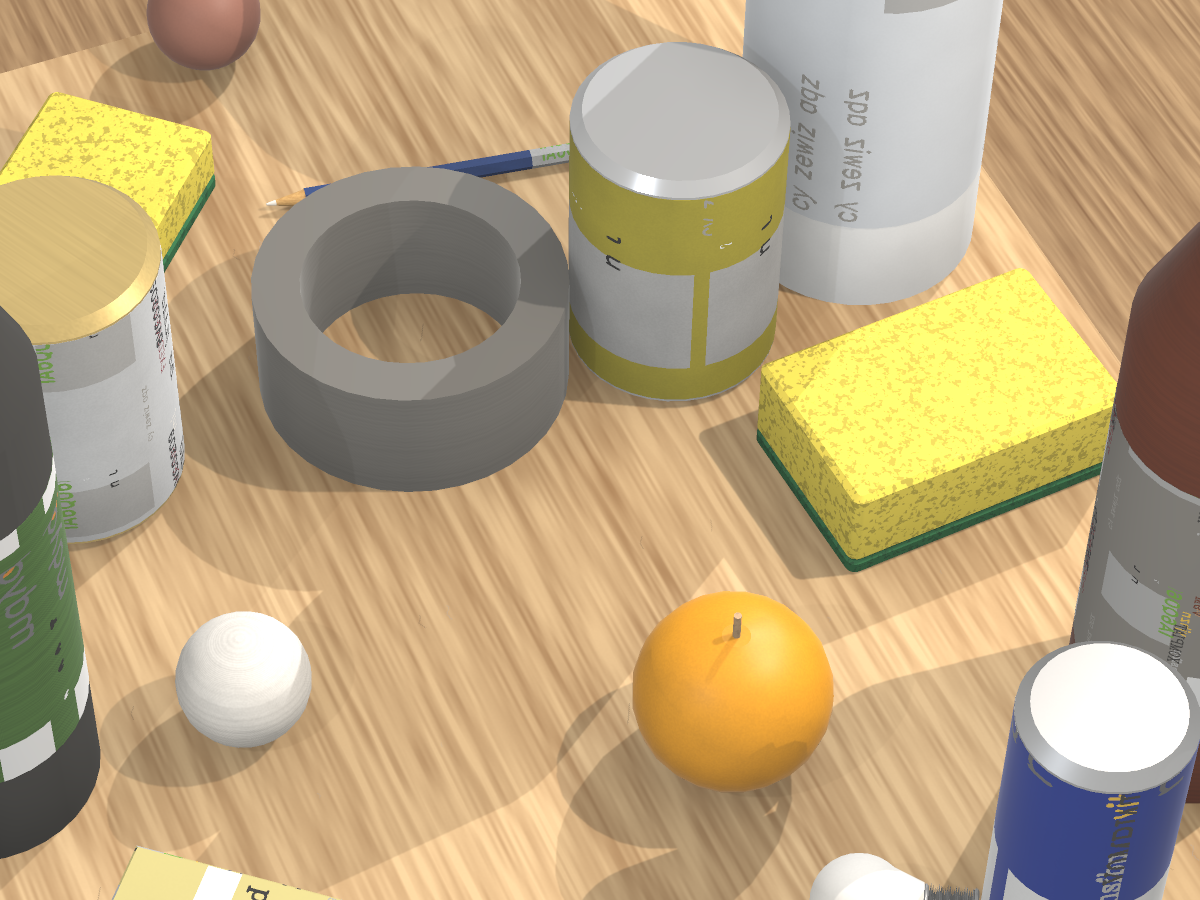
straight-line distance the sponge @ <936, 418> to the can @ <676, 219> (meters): 0.11
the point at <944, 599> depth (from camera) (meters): 1.21
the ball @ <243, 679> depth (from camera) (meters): 1.14
